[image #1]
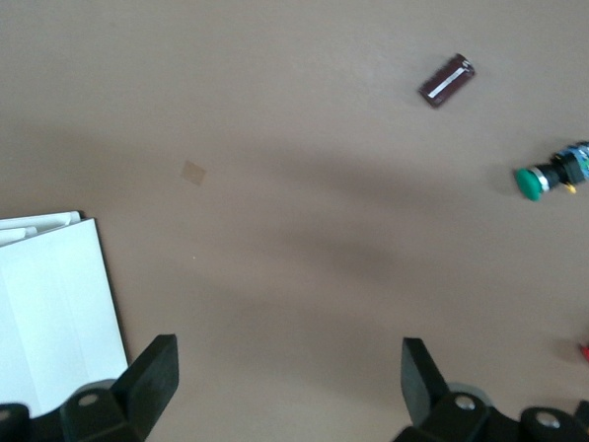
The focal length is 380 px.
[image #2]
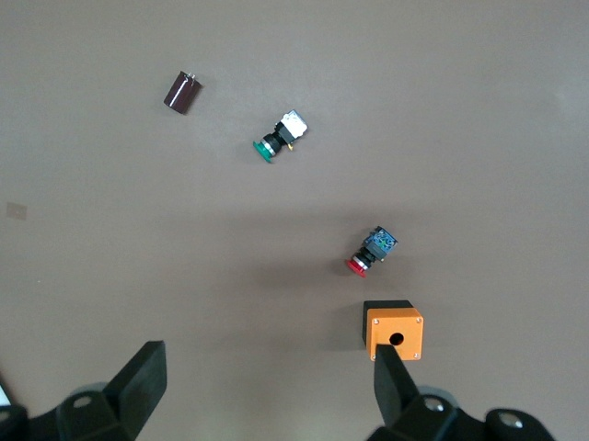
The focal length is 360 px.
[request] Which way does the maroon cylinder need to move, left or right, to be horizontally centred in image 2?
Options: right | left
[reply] right
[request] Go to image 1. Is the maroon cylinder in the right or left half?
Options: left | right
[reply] right
